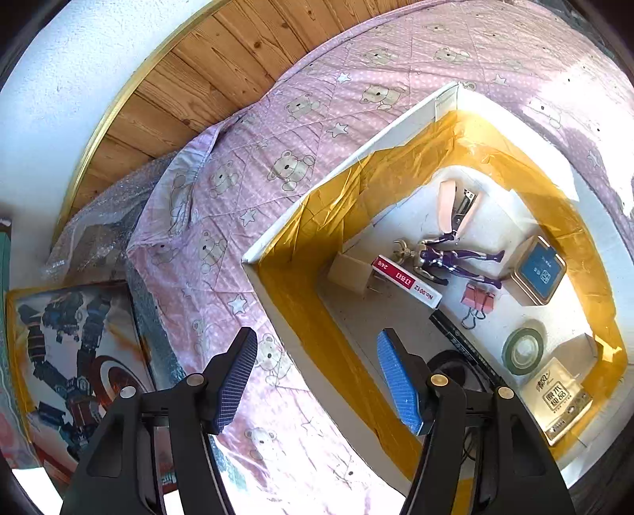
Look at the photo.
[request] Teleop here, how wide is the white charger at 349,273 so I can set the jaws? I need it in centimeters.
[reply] 4.1 centimeters
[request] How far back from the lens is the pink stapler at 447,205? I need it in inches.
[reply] 8.2 inches
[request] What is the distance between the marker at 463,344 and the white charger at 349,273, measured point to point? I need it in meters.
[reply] 0.135 meters
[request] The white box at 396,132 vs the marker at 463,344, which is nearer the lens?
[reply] the white box
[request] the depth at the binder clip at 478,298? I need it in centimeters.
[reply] 19.3 centimeters
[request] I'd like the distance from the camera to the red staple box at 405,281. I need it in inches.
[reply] 7.9 inches
